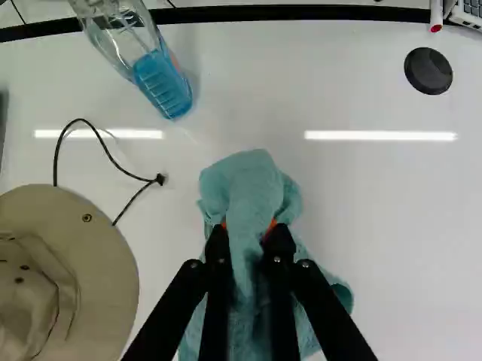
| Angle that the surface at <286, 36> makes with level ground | 0° |
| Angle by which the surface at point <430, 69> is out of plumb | 90° |
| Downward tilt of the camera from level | 83° |
